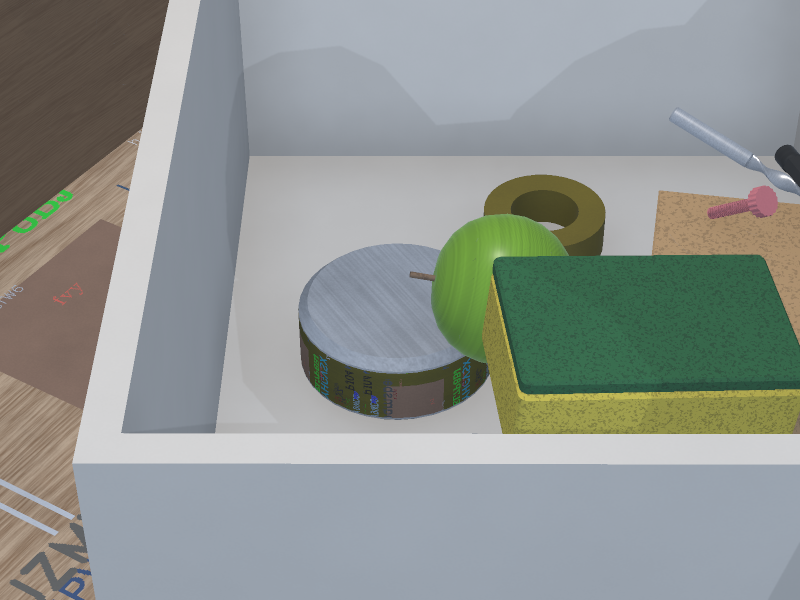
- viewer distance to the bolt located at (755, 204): 67.7 cm
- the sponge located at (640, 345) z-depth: 58.6 cm
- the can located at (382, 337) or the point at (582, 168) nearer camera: the can located at (382, 337)
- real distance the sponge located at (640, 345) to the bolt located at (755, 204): 11.9 cm
